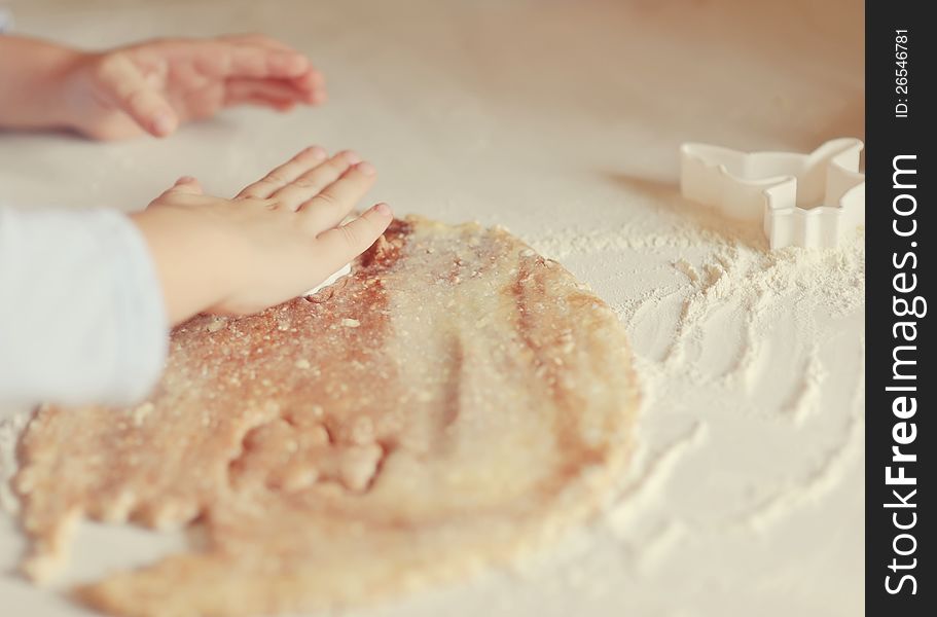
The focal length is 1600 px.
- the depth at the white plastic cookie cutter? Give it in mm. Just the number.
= 592
